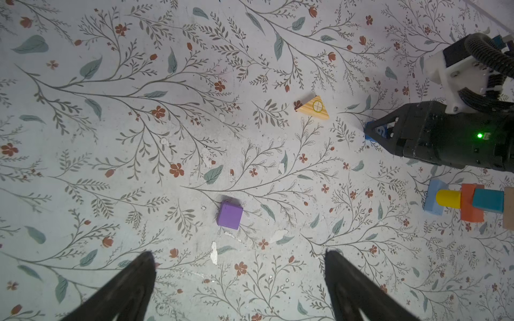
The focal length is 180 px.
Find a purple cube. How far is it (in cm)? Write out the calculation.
Location: (231, 212)
Edges: (219, 213), (240, 218)
Apparent size = √((240 - 219)² + (218 - 213)²) = 22 px
Physical size ≈ 3.0 cm
Distance = focal length × physical size / apparent size = 180 × 3.0 / 22 = 24.5 cm
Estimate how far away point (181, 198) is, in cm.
24.8
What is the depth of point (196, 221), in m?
0.25
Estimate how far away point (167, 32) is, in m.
0.25
